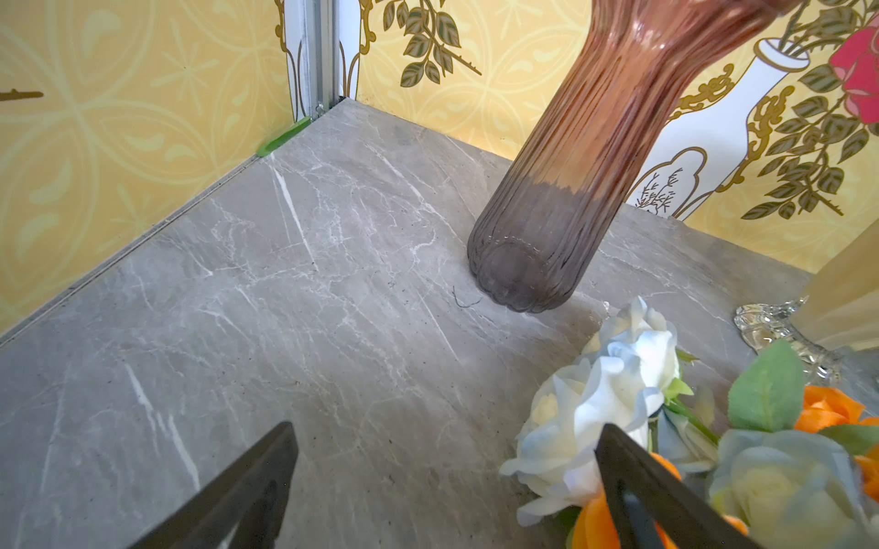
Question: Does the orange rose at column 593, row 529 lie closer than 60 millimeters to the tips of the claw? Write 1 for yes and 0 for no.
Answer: 0

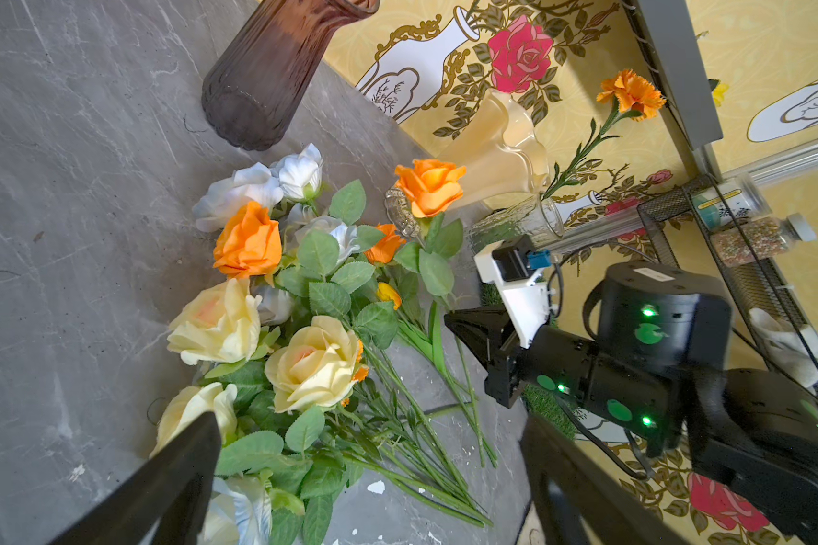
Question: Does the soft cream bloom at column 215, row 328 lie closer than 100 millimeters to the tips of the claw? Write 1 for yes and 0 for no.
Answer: 0

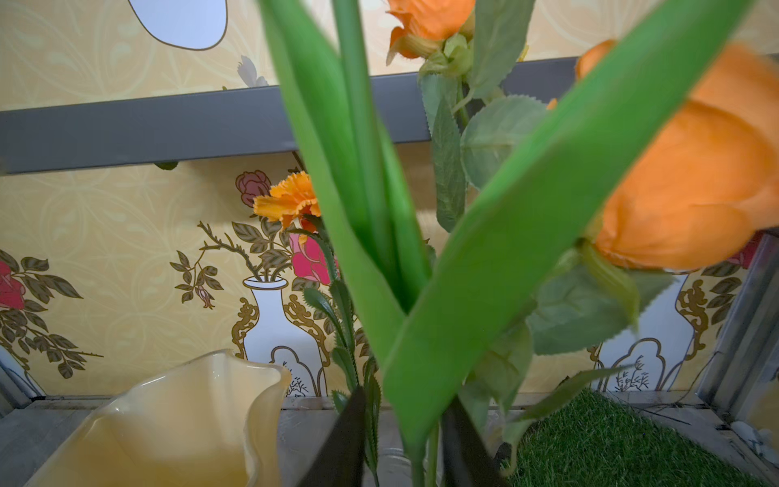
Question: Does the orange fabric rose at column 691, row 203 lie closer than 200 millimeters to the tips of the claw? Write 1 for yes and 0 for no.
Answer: 1

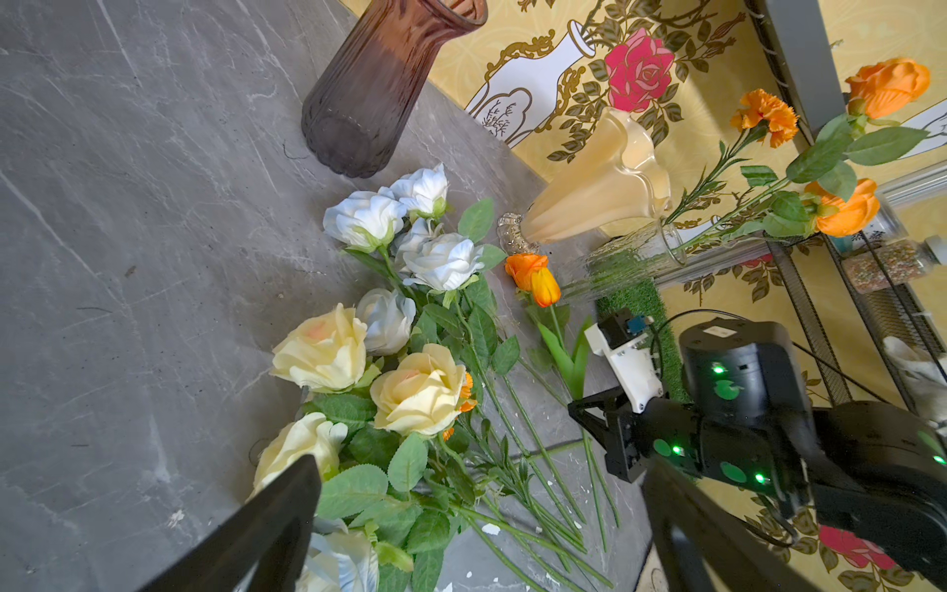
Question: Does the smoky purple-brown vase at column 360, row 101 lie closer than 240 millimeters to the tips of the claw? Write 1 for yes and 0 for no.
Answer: 0

